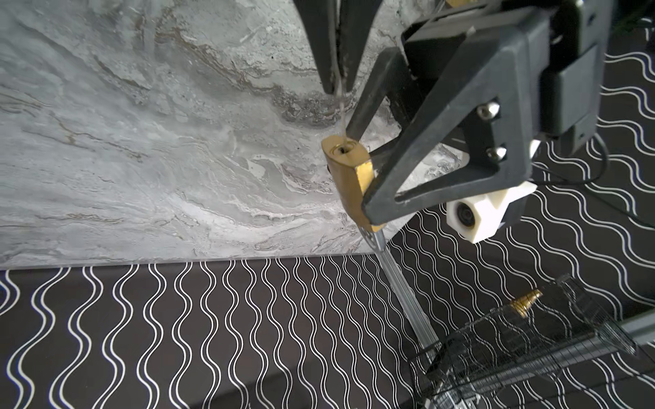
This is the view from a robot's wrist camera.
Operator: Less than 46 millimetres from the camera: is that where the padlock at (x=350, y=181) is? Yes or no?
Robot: No
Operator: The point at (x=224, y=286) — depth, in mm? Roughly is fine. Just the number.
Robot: 475
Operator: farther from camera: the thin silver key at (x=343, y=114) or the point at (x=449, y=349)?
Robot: point at (x=449, y=349)
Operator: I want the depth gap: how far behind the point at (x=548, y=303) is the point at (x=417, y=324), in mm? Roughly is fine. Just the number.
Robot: 208
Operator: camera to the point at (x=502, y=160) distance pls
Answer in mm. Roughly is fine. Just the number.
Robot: 103
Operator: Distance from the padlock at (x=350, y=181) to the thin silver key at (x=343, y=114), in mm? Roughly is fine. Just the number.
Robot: 218
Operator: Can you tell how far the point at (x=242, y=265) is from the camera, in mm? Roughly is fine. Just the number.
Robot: 523
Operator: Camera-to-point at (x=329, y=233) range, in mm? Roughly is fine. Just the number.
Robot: 553
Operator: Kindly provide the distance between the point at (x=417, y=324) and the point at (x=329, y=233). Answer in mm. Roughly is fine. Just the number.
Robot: 387
